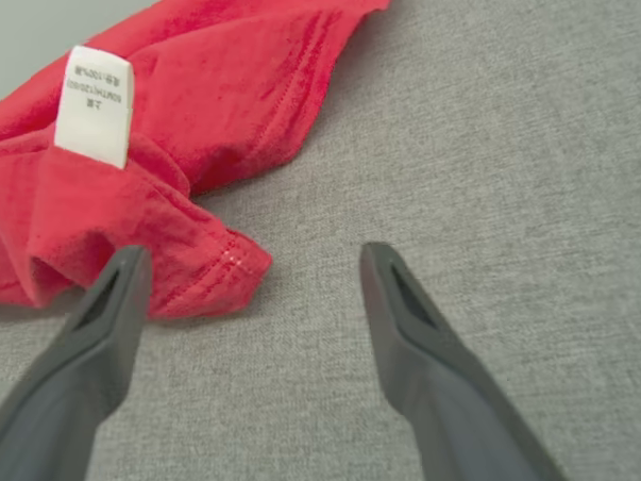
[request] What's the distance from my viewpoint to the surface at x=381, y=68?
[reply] It's roughly 23.0 cm from the lens.
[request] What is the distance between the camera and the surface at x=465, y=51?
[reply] Around 21.8 cm.
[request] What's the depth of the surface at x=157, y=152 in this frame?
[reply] 17.8 cm.
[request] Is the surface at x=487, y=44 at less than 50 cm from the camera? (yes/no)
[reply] yes
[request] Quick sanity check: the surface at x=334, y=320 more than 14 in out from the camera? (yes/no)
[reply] no
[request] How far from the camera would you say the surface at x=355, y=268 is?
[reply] I'd estimate 17.4 cm.
